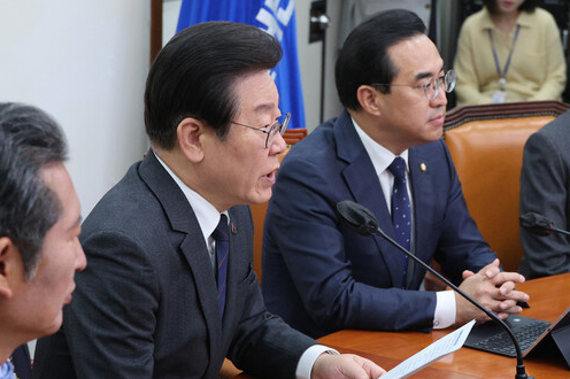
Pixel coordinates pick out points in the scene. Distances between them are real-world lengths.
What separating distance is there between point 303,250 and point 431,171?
489mm

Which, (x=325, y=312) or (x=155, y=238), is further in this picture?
(x=325, y=312)

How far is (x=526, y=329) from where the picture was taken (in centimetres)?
211

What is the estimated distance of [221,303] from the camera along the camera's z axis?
5.94ft

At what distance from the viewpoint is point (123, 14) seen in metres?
3.43

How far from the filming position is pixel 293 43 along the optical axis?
12.4 ft

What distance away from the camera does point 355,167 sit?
240cm

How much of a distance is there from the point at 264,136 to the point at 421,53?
0.86m

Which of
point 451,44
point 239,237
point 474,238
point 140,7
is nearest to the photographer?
point 239,237

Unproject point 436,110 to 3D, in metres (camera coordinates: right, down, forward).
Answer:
(0.37, -0.19, 2.49)

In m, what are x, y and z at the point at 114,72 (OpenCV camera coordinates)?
(-0.58, -0.39, 3.42)

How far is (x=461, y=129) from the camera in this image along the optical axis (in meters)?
3.15

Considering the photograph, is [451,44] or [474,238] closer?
[474,238]

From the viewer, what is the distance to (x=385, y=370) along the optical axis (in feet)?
6.22

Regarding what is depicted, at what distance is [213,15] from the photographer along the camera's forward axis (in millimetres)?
3522

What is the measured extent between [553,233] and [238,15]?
139 cm

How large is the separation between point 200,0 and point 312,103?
1.41m

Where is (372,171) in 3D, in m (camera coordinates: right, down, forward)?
(0.21, -0.04, 2.42)

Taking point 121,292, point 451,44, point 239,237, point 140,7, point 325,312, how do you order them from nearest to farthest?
1. point 121,292
2. point 239,237
3. point 325,312
4. point 140,7
5. point 451,44

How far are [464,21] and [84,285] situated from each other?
4.07m

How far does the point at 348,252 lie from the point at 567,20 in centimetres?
353

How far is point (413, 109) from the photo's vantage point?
2.47 meters

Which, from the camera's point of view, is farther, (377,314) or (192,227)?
(377,314)
